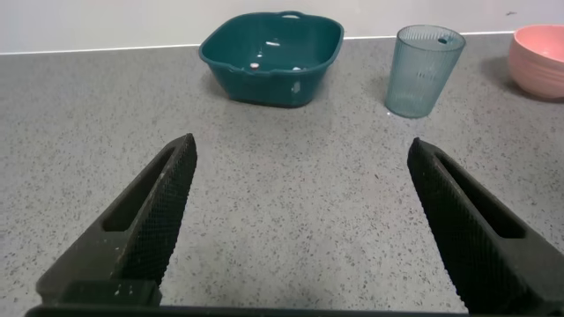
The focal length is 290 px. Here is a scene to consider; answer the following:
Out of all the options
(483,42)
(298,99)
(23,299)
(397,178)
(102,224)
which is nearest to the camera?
(102,224)

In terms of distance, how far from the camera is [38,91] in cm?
51.8

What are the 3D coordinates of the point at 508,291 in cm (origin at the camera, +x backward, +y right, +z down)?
(-6.6, 5.5, 3.2)

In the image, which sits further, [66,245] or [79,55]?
[79,55]

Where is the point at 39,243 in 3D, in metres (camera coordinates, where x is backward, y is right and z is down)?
(-0.298, -0.251, 0.091)

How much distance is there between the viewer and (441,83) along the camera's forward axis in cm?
37.7

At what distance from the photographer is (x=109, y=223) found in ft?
0.253

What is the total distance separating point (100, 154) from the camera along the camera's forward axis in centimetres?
39.3

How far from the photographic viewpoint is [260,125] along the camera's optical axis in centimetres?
42.4

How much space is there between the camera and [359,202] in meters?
0.321

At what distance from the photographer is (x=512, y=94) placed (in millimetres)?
454

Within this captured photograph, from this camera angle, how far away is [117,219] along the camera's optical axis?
7.9 centimetres

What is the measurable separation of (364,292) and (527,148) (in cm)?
30.6

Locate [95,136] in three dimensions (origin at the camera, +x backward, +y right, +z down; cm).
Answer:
(-42.1, -27.0, -3.1)

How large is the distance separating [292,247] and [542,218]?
0.873 feet

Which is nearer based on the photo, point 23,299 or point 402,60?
point 23,299

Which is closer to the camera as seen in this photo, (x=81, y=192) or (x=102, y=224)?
(x=102, y=224)

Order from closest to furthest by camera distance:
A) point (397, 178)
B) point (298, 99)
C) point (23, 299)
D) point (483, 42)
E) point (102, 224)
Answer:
point (102, 224)
point (23, 299)
point (397, 178)
point (298, 99)
point (483, 42)

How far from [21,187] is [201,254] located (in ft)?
0.867

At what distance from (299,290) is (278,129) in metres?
0.227

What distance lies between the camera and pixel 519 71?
433 millimetres

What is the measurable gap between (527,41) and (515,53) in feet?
0.245

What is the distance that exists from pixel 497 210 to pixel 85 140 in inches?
19.00
